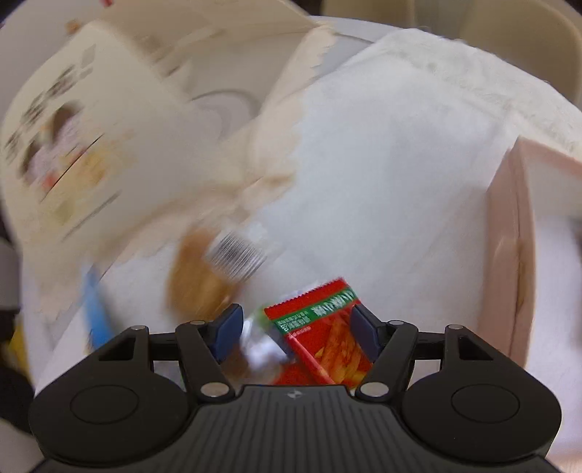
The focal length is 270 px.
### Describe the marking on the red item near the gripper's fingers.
It has a green band along its upper edge.

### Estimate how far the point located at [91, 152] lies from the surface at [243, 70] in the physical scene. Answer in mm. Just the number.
274

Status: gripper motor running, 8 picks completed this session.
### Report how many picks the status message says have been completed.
8 picks

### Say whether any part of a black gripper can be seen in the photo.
Yes, it can.

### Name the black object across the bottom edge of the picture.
A robot gripper

